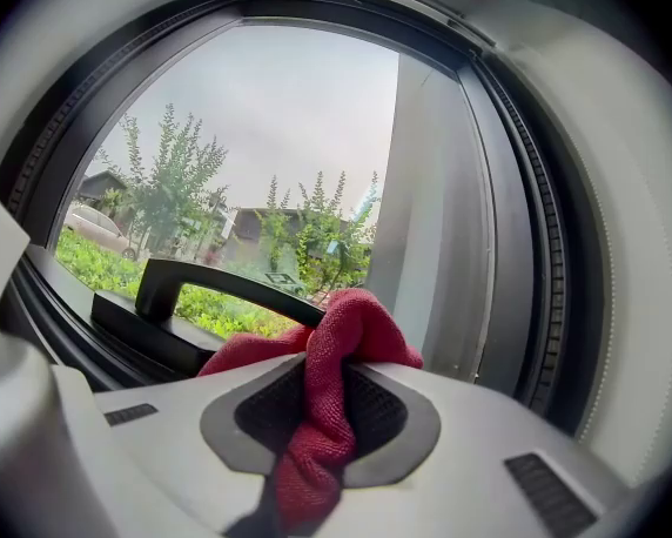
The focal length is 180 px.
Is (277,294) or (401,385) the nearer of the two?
(401,385)

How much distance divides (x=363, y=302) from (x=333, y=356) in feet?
0.113

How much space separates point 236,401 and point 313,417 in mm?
51

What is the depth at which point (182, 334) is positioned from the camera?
0.079m

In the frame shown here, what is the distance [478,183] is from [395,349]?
322 millimetres

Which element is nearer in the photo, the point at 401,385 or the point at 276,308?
the point at 401,385

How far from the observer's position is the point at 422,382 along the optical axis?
65mm

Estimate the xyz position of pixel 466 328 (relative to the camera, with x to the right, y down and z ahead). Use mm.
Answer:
(179, 79, 206)

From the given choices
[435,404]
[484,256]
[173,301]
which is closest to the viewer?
[435,404]

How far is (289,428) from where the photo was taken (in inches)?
2.91

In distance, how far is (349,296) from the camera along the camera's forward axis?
10.1cm

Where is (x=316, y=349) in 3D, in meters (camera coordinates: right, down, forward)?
(-0.010, 0.043, 0.089)

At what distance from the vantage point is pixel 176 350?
7.2 centimetres

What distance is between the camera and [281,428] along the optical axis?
6.8 cm

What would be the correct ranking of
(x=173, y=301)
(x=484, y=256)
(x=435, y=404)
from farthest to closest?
(x=484, y=256)
(x=173, y=301)
(x=435, y=404)

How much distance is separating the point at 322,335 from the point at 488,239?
0.871 feet

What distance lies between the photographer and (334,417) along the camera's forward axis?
0.076 m

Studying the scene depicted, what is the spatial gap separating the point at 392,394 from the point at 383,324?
0.138 feet

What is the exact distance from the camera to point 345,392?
8.5cm

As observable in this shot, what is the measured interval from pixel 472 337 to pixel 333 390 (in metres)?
0.211

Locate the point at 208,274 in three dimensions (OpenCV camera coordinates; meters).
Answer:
(-0.072, 0.003, 0.087)

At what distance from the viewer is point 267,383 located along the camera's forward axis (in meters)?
0.062

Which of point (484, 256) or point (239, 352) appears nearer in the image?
point (239, 352)
